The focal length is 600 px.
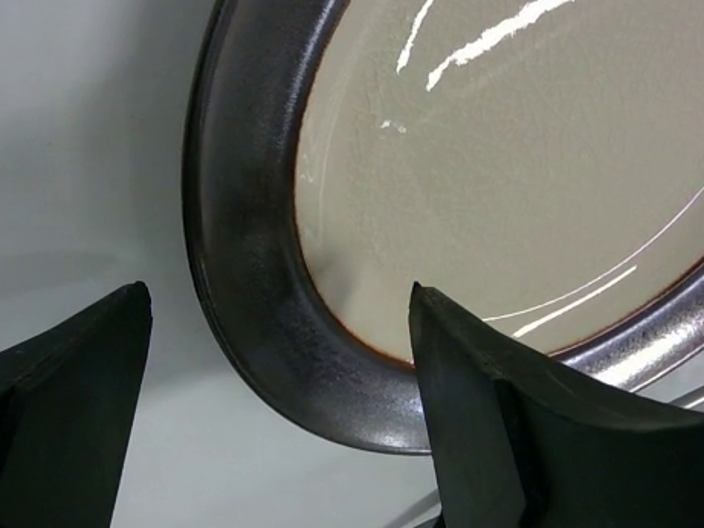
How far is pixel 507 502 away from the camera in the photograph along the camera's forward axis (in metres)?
0.085

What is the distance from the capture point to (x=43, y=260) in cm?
14.4

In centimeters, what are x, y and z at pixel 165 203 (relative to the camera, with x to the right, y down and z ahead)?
(-4.7, -1.5, 14.6)

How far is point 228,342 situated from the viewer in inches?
5.62

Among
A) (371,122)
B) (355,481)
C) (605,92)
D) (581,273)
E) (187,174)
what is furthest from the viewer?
(355,481)

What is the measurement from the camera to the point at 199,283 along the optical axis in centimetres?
13.0

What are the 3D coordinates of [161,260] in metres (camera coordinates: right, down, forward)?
(-0.051, -0.001, 0.156)

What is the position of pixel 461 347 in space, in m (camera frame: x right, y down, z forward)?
(0.019, 0.014, 0.105)

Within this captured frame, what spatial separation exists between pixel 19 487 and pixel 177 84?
86 mm

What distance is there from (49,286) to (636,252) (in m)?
0.185

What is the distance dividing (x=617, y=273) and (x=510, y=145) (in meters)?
0.078

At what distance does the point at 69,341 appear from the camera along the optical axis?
0.103 m

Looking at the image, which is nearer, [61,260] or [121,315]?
[121,315]

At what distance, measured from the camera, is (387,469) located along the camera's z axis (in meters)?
0.259

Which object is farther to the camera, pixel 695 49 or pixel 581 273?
pixel 581 273

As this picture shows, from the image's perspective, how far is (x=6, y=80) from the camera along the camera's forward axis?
0.116 meters

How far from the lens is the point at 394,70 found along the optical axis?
13.7 centimetres

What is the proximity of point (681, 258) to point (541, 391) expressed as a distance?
164mm

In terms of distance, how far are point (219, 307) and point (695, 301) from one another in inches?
7.02

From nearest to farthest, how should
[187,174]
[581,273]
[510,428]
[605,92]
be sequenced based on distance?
[510,428]
[187,174]
[605,92]
[581,273]

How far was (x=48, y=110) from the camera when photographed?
4.83 inches

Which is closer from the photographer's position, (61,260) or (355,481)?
(61,260)

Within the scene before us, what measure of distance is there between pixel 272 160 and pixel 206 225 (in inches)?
0.78
